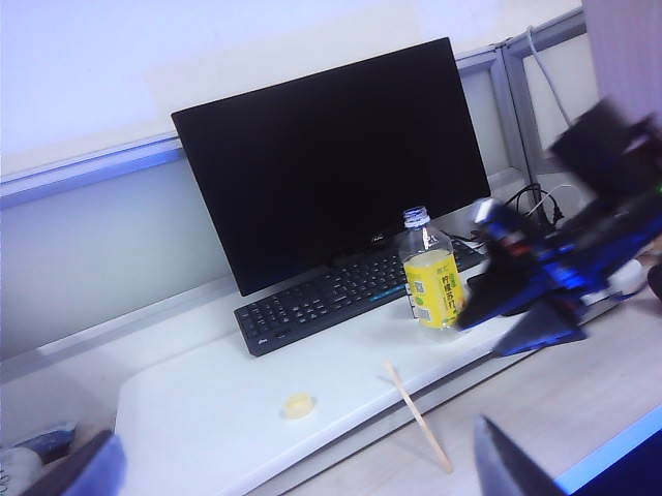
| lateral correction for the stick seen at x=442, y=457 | right 11.1 cm |
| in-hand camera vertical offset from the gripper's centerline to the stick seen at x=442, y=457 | down 34.1 cm |
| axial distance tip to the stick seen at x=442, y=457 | 25.5 cm |
